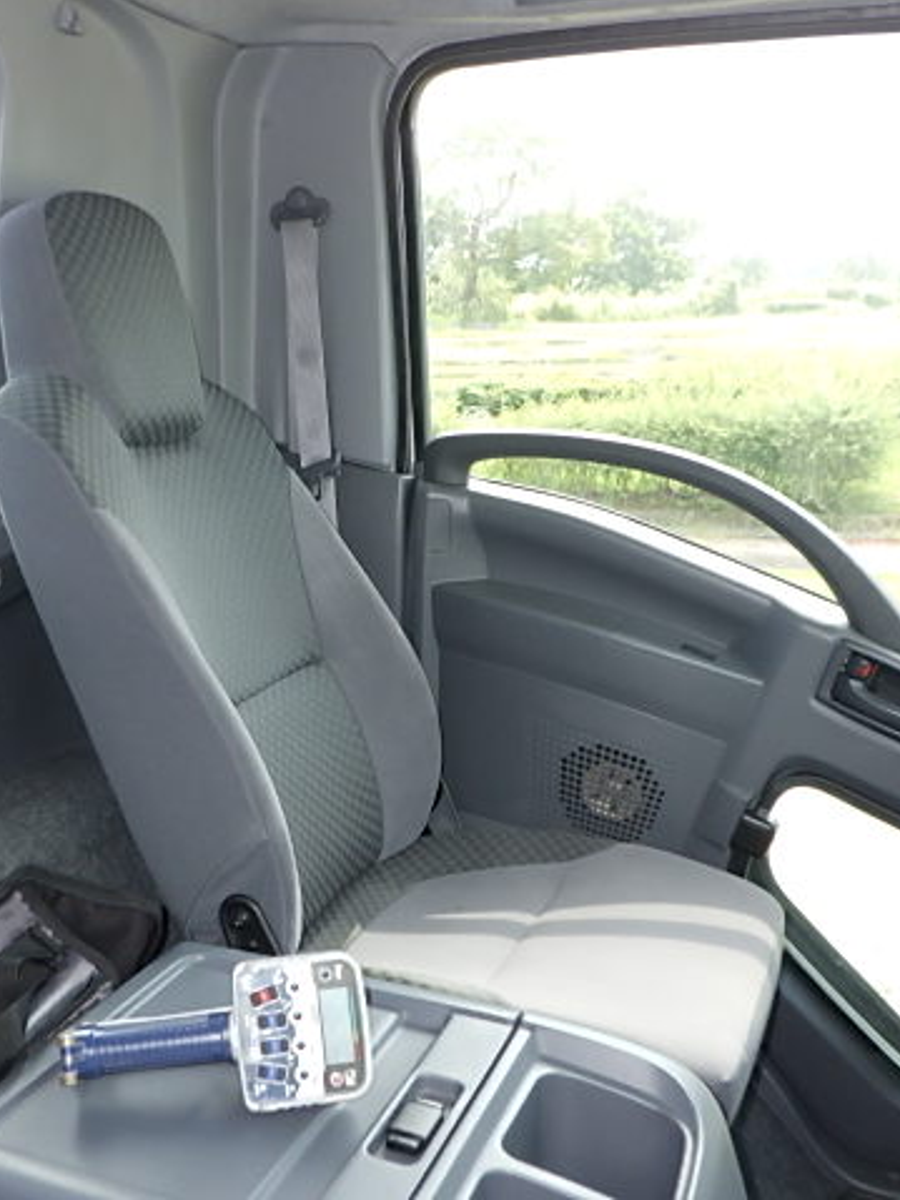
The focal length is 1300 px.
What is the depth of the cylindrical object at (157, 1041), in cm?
98.0
